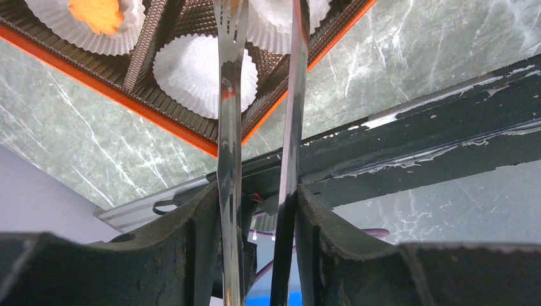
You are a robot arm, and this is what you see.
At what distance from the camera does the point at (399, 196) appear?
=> Approximately 34.6cm.
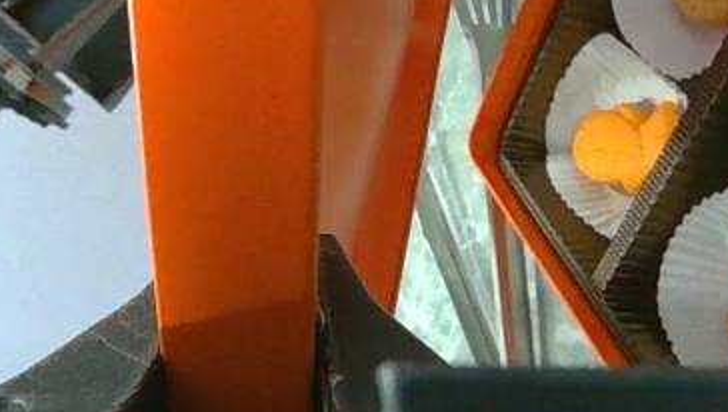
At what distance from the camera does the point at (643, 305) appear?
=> Approximately 33.7cm.
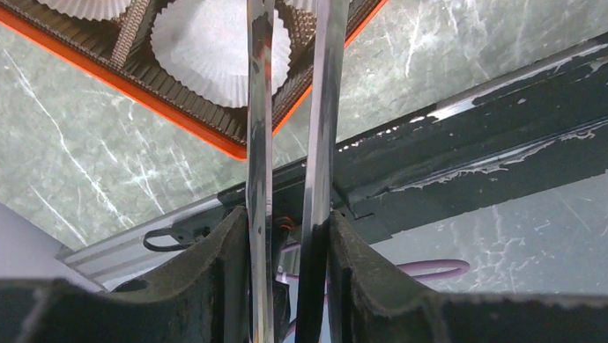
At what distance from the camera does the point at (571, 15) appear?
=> Approximately 23.3cm.
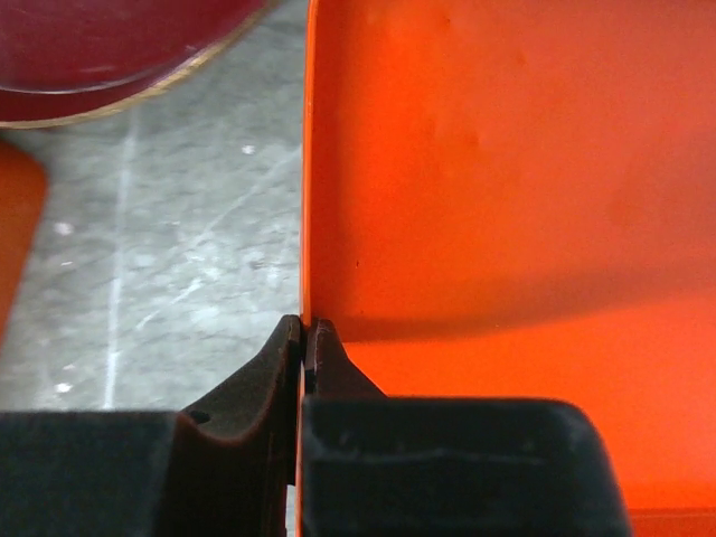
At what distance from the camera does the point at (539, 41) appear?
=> Approximately 14.3cm.
